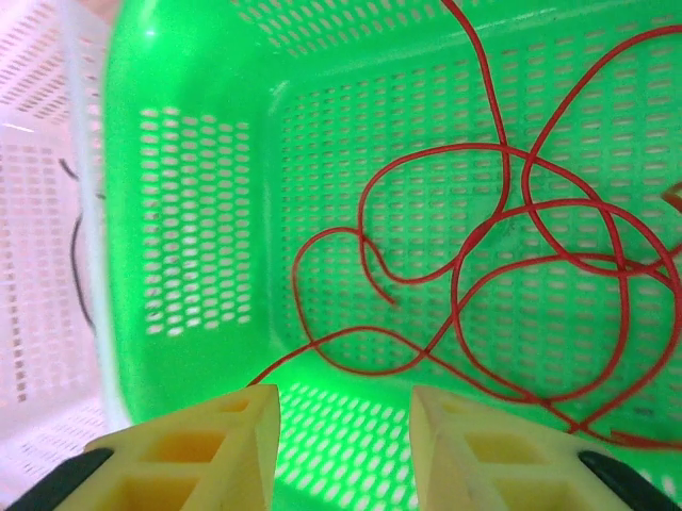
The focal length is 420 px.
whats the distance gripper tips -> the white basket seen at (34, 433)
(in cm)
approximately 40.9 cm
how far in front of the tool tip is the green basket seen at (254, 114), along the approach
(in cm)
approximately 21.2 cm
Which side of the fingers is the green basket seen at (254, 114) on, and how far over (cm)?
left 5.8 cm
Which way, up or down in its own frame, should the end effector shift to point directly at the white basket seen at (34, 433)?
down
